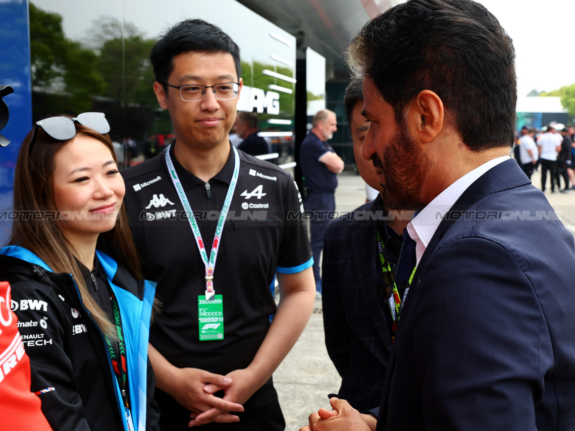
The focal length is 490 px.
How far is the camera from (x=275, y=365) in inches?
87.3

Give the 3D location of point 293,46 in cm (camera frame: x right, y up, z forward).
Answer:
(8, 230, 669)

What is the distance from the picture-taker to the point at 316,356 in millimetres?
4679

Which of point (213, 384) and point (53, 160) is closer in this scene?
point (53, 160)

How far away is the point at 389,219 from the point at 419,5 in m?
1.00

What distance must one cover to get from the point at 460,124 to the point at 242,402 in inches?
61.0

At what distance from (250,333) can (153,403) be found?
51cm

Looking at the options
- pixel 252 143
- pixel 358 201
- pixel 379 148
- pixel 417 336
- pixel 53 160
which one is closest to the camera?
pixel 417 336

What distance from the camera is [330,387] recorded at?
407cm

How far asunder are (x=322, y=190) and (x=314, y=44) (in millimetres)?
4735

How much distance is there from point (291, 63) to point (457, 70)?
576 cm

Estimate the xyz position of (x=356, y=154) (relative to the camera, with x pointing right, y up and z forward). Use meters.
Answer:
(0.30, 0.27, 2.17)

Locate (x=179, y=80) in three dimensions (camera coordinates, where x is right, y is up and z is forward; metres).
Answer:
(-0.49, 0.62, 2.24)

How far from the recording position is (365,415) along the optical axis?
56.4 inches

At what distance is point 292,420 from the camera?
359 cm

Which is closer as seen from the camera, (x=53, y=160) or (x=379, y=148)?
(x=379, y=148)

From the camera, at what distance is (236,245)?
86.3 inches

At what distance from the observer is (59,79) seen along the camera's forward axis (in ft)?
8.43

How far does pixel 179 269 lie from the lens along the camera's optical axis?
2104mm

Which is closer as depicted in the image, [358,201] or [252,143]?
[252,143]

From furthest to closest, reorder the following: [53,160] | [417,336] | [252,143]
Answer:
[252,143]
[53,160]
[417,336]

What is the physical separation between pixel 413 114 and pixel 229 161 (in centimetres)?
132

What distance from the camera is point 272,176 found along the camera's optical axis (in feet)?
7.81
